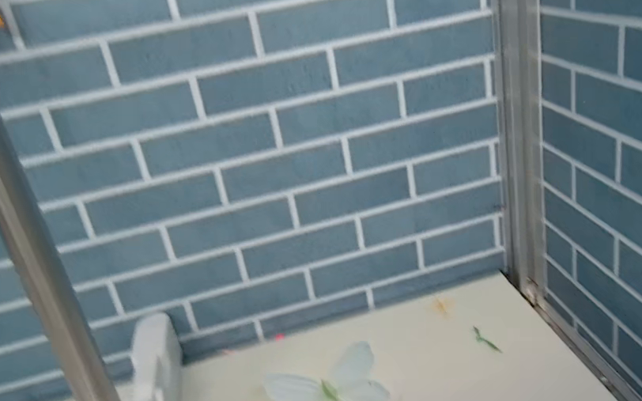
[request] camera to the surface at (600,320) distance pls
A: 516 millimetres B: 272 millimetres C: 979 millimetres
[reply] A
[request] I'd like the distance from the camera to the surface at (266,381).
A: 498 millimetres B: 792 millimetres
[reply] A
[request] does the surface at (572,242) sit closer to the lens than the surface at (69,47) does
A: Yes B: No
[reply] B
[request] In this picture, how far from the camera is the surface at (398,197)?
A: 2068 millimetres B: 549 millimetres C: 1065 millimetres
[reply] B
[request] what is distance of the surface at (126,247) to the camera
A: 528 millimetres B: 172 millimetres C: 301 millimetres
[reply] A
[request] What's the z-distance of the surface at (553,68) from the camera?
A: 489 millimetres B: 712 millimetres
[reply] A
[request] I'd like to know the distance between the surface at (266,381) and the surface at (553,68).
A: 382 millimetres B: 271 millimetres
[reply] A
